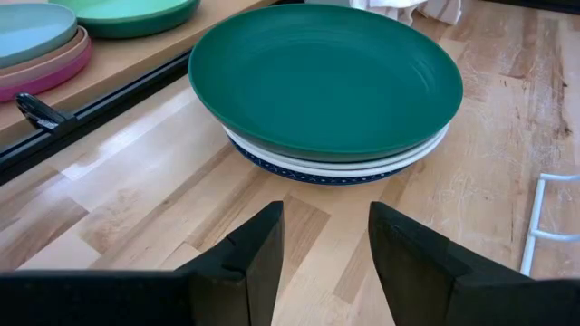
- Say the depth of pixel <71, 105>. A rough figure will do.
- About 15 inches.
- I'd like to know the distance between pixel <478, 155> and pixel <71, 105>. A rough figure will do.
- About 19 inches.
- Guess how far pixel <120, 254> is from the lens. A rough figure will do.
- About 9 inches.
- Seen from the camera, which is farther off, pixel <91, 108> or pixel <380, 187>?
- Pixel <91, 108>.
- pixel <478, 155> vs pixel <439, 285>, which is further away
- Pixel <478, 155>.
